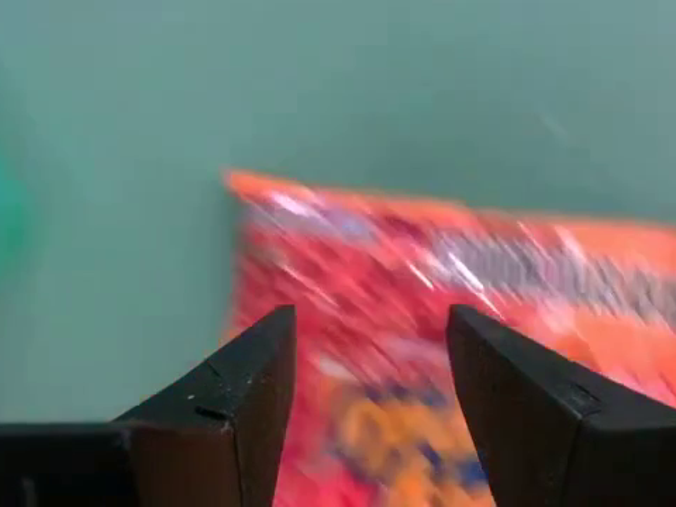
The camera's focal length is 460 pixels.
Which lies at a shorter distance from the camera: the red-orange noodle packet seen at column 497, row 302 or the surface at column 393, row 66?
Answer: The nearer one is the red-orange noodle packet seen at column 497, row 302.
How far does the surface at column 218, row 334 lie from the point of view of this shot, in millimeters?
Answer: I'd estimate 170 mm.
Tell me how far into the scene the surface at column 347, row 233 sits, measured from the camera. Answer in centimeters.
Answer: 12.5 cm.
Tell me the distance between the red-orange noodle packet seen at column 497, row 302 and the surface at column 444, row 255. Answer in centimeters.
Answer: Roughly 1.8 cm.
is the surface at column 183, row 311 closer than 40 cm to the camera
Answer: Yes.
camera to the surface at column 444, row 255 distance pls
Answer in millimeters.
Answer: Somewhere near 119 mm.
